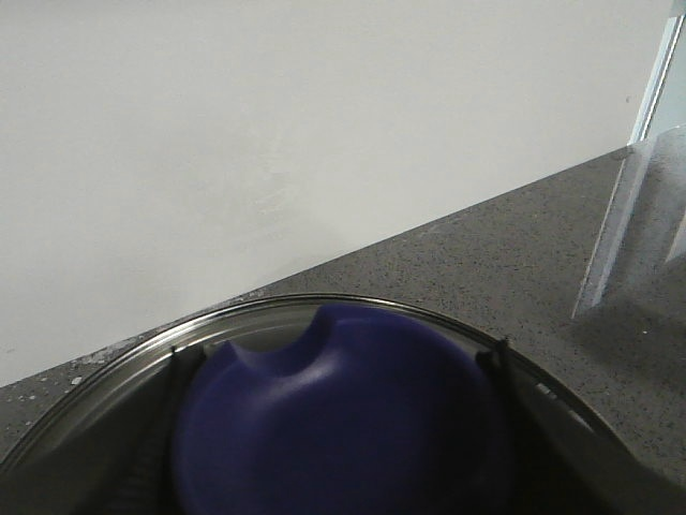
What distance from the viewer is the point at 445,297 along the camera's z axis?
43.3 centimetres

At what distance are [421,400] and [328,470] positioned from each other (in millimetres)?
23

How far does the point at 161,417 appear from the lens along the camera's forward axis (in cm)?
9.5

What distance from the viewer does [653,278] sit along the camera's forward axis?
0.461 m

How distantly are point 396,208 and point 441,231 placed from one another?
0.056 metres

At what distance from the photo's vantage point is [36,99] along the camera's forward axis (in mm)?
286

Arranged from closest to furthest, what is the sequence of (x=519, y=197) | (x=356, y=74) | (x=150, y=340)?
1. (x=150, y=340)
2. (x=356, y=74)
3. (x=519, y=197)

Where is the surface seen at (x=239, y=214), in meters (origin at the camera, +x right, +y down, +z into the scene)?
(-0.078, -0.017, 0.394)

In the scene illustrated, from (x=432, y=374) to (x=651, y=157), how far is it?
2.149ft

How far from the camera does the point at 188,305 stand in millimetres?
406

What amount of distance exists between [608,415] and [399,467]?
299mm

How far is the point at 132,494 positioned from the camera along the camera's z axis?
0.086 metres

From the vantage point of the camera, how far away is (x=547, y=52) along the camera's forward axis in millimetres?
503

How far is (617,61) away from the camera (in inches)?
22.58

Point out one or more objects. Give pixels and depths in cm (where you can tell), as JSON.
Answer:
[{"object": "blurred navy knob", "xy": [344, 418], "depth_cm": 10.6}, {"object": "glass lid", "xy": [269, 326]}]

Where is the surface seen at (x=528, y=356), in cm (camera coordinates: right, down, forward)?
(13.4, 8.7, 38.4)

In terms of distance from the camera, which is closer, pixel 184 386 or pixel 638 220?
pixel 184 386

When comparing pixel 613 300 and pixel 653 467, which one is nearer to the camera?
pixel 653 467
